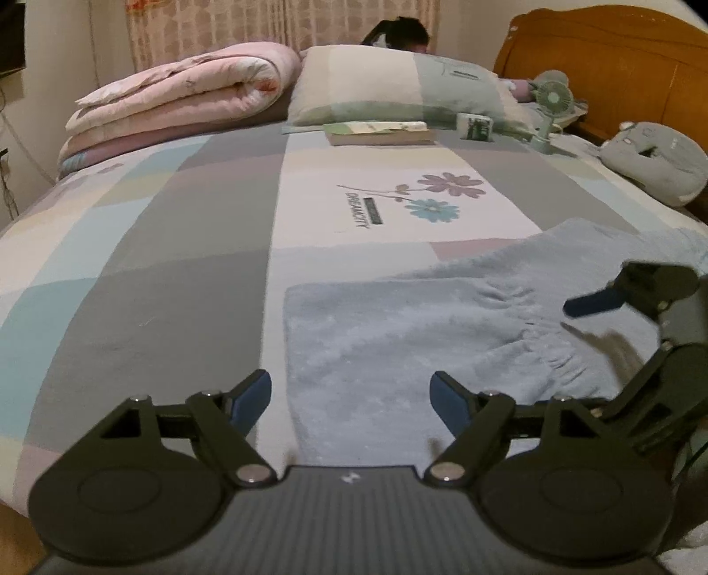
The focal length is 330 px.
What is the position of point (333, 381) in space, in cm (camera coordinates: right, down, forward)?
(-1.1, 5.6, 21.3)

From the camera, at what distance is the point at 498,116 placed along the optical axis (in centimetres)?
75.4

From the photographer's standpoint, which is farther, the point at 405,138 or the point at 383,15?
the point at 383,15

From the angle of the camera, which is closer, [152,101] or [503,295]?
[503,295]

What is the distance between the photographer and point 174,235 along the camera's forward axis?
0.394m

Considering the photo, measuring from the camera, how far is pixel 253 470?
0.201 feet

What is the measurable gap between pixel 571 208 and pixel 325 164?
44.3 cm

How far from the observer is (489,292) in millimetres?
256

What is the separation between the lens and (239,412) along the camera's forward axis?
10.9 cm

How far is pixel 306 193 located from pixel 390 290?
26.3cm

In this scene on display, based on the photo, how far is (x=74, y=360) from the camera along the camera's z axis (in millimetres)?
234

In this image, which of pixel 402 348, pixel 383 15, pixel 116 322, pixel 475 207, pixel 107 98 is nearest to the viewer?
pixel 402 348

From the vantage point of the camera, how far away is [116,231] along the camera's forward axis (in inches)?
16.65

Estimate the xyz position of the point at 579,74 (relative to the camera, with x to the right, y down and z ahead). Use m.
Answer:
(0.954, -0.925, 0.867)

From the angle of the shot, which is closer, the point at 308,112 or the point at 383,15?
the point at 308,112

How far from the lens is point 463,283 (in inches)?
10.54

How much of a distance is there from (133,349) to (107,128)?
1.093 m

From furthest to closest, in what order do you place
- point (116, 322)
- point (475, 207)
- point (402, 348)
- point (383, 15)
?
point (383, 15)
point (475, 207)
point (116, 322)
point (402, 348)

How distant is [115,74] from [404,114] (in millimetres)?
2629

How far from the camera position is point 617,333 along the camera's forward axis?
0.239 metres

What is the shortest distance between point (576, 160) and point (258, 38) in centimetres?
233.4

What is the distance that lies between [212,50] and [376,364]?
271.2 cm

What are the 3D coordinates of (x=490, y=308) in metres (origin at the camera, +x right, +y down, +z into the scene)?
(0.114, 0.009, 0.249)
